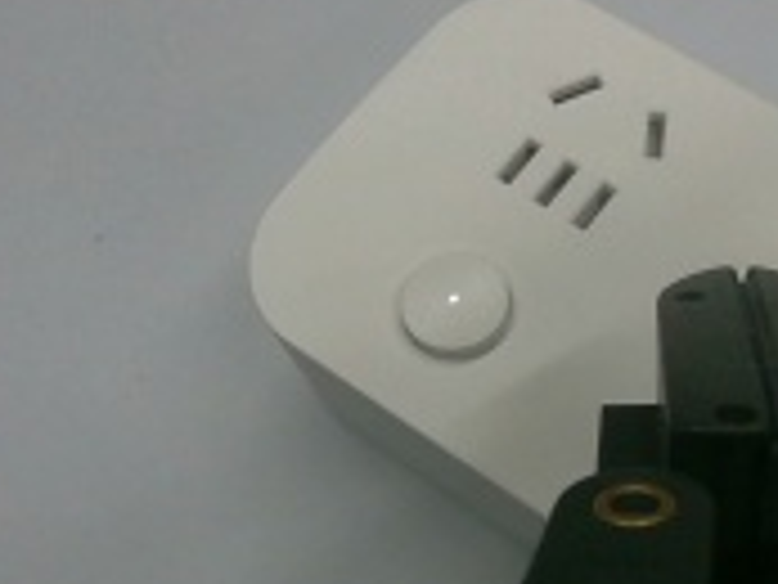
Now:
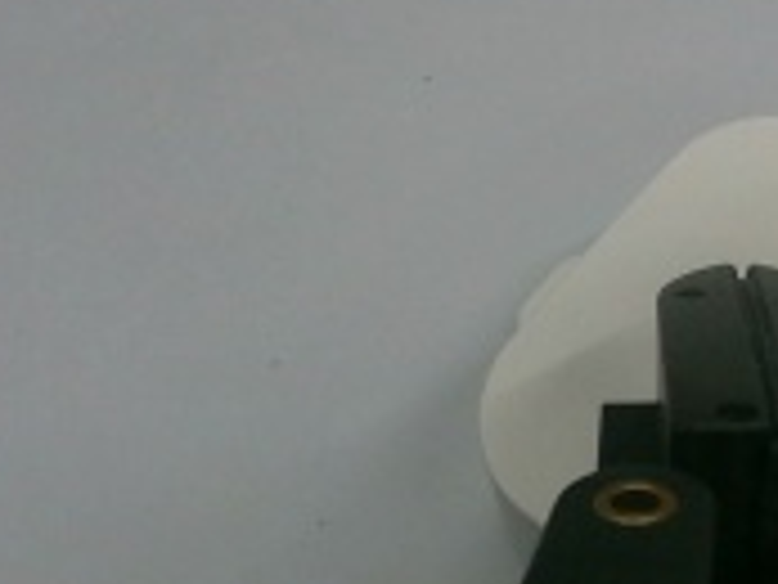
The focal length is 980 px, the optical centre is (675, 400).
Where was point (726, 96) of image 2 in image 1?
out of view
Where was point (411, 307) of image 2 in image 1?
[226, 182]
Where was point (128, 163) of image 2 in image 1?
out of view
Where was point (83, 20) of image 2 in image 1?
out of view
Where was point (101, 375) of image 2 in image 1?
out of view
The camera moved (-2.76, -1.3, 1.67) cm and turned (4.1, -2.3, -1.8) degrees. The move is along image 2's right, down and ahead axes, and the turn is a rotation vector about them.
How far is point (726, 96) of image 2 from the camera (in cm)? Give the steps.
Match in image 1: out of view, so can't triangulate
Depth by eye ~ 17.6 cm
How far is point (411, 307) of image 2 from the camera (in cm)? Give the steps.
Match in image 1: (226, 182)
Lens distortion: small
Without the rotation = (226, 182) rotated by (-4.1, 2.3, 1.8) degrees = (284, 245)
Parallax in x = 284 - 411 = -127 px
Pixels from centre = 284 - 675 = -391 px
Depth = (focal length * move right - pixels from centre * move ahead) / parallax = (980 * (-2.76) - (-391) * 1.67) / (-127) = (-2704.8 - (-652.97)) / (-127) = -2051.83 / (-127) = 16.2 cm
